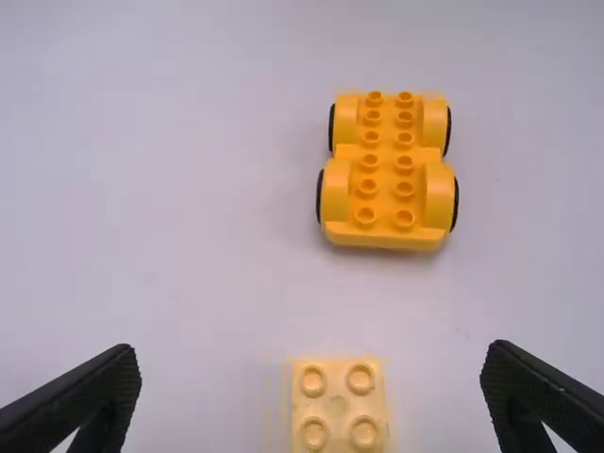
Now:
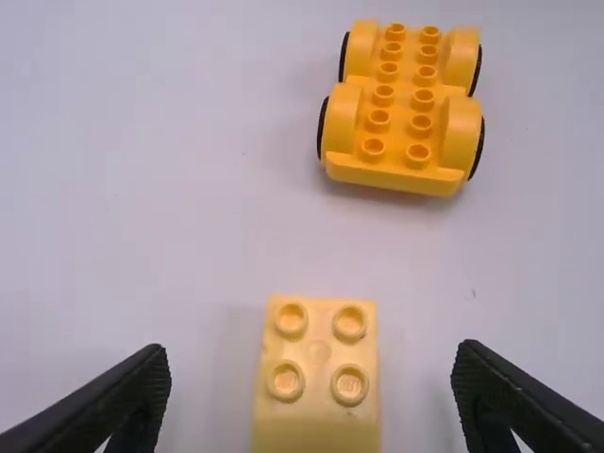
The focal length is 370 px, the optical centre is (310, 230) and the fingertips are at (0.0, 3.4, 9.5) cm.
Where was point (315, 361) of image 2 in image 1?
[335, 415]
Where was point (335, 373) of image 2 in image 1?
[352, 424]
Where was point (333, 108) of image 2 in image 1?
[328, 183]
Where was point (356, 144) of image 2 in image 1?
[350, 213]
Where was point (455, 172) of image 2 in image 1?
[437, 231]
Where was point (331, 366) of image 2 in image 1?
[349, 418]
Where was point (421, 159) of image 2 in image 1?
[407, 223]
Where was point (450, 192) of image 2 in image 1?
[435, 247]
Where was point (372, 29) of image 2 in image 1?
[354, 102]
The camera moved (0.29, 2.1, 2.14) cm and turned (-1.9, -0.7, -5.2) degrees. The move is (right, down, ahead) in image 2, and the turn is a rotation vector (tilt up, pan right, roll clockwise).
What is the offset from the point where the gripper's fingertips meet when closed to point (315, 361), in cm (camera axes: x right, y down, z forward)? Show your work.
In image 1: (335, 415)
Lens distortion: small
With the camera's turn undone = (335, 415) rotated by (1.9, 0.7, 5.2) degrees = (323, 402)
Disparity in y = 402 - 361 = 41 px
Pixels from centre = 402 - 230 = 172 px
Depth = (focal length · move down - pixels from centre · move ahead) / disparity = (370 · 2.1 - 172 · 2.14) / 41 = (777 - 368.08) / 41 = 408.92 / 41 = 10.0 cm
Right of the camera = (x - centre x) · depth / focal length = (315 - 310) · 10.0 / 370 = 0.1 cm
Down from the camera = (y - centre y) · depth / focal length = (361 - 230) · 10.0 / 370 = 3.5 cm
Offset = (right, down, depth) - fingertips = (0.1, 3.5, 10.0) - (0.0, 3.4, 9.5) = (0.1, 0.1, 0.5) cm
If I closed now, would that point be between the fingertips? yes
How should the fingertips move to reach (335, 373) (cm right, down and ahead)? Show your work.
In image 1: (352, 424)
Lens distortion: small
With the camera's turn undone = (352, 424) rotated by (1.9, 0.7, 5.2) degrees = (339, 412)
Disparity in y = 412 - 373 = 39 px
Pixels from centre = 412 - 230 = 182 px
Depth = (focal length · move down - pixels from centre · move ahead) / disparity = (370 · 2.1 - 182 · 2.14) / 39 = (777 - 389.48) / 39 = 387.52 / 39 = 9.9 cm
Right of the camera = (x - centre x) · depth / focal length = (335 - 310) · 9.9 / 370 = 0.7 cm
Down from the camera = (y - centre y) · depth / focal length = (373 - 230) · 9.9 / 370 = 3.8 cm
Offset = (right, down, depth) - fingertips = (0.7, 3.8, 9.9) - (0.0, 3.4, 9.5) = (0.7, 0.4, 0.4) cm
If I closed now, would that point be between the fingertips? yes
